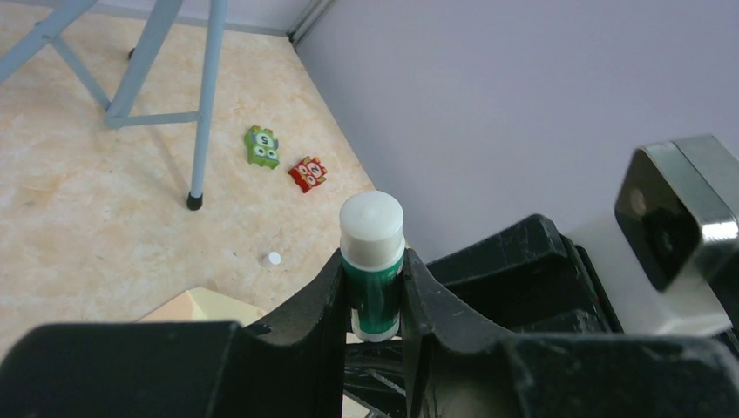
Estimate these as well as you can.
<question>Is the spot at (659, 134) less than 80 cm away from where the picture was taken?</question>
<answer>Yep</answer>
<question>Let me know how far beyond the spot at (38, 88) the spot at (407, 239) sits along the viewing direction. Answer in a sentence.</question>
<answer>My estimate is 45.0 cm.</answer>
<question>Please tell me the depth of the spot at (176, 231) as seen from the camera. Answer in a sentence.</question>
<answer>The depth is 48.2 cm.</answer>
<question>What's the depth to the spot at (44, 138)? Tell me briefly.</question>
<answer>Somewhere near 42.2 cm.</answer>
